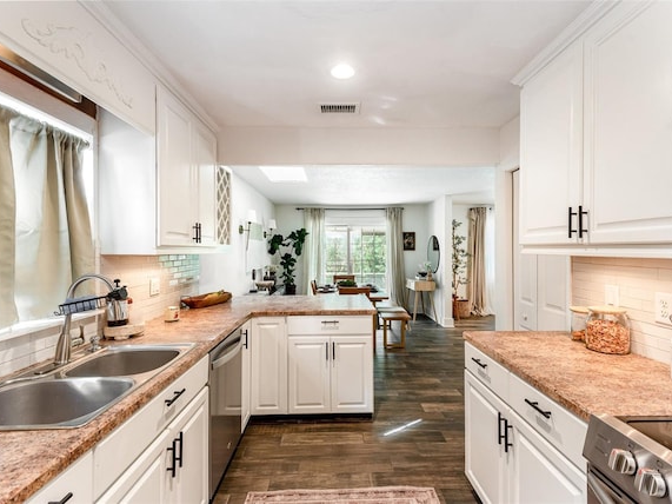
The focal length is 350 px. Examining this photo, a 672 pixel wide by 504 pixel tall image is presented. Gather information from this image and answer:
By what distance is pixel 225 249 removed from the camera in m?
3.24

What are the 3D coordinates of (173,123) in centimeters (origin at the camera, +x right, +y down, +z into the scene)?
(-101, -80, 218)

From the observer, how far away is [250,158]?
9.95 ft

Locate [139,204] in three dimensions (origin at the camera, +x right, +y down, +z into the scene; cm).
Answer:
(-109, -26, 195)

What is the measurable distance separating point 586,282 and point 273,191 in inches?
193

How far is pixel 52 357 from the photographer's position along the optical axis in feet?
5.04

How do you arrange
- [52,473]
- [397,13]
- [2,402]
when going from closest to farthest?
[52,473], [2,402], [397,13]

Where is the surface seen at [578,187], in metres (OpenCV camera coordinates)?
(1.05, -0.28, 1.49)

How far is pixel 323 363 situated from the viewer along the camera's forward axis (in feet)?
8.91

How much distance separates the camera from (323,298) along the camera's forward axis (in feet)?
11.3

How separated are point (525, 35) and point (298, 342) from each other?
2358 mm

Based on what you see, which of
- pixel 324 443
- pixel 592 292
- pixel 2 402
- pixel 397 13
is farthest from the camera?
pixel 324 443

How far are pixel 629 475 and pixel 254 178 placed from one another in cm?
473

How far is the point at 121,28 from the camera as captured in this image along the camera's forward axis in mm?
1616

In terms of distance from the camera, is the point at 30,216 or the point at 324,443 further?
the point at 324,443

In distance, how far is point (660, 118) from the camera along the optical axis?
1.12 metres

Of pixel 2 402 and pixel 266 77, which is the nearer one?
pixel 2 402

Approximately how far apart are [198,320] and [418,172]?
10.7ft

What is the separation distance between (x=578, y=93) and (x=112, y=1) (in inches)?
79.3

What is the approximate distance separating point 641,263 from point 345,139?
2.19 metres

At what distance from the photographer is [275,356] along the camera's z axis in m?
2.69

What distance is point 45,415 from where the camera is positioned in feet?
4.17
